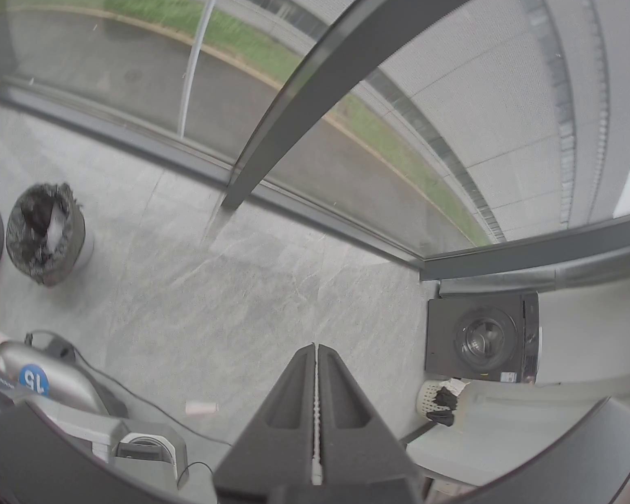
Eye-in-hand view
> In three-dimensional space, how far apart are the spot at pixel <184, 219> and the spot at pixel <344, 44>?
74.8cm
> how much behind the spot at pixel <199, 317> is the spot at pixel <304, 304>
27.0cm
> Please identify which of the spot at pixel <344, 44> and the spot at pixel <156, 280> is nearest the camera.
The spot at pixel <344, 44>
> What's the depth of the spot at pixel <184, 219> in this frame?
70.9cm
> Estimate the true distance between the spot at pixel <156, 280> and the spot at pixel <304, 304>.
62.1cm
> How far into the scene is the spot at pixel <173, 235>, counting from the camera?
67.9cm
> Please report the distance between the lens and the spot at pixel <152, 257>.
62.7cm
